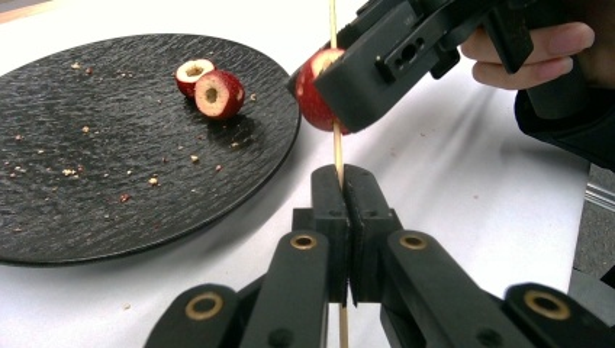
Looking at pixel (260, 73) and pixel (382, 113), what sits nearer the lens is pixel (382, 113).
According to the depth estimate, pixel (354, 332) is 13 cm from the camera.
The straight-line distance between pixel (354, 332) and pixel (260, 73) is 19 cm.
